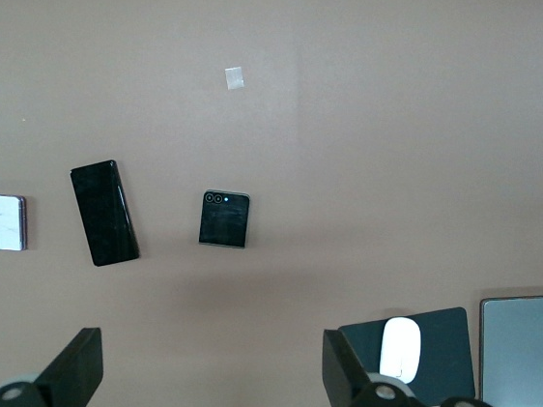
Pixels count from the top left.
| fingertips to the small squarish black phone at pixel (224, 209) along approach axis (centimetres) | 41.5 |
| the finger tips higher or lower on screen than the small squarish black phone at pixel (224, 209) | lower |
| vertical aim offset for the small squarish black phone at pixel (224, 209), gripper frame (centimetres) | up by 0.6 |
